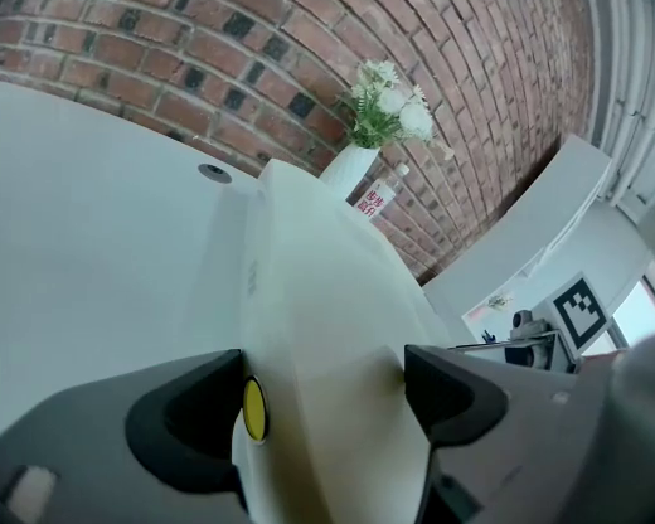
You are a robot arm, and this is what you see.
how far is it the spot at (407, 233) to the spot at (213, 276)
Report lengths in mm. 679 millimetres.
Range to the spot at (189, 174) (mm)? 232 millimetres.
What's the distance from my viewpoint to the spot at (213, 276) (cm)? 16.5 centimetres.
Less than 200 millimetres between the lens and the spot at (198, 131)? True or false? False.
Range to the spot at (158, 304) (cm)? 11.4 centimetres.
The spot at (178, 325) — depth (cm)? 11.6 centimetres.
